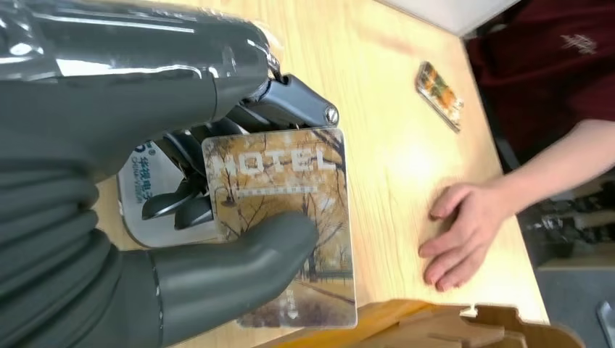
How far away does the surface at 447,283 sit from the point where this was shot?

Around 287 millimetres

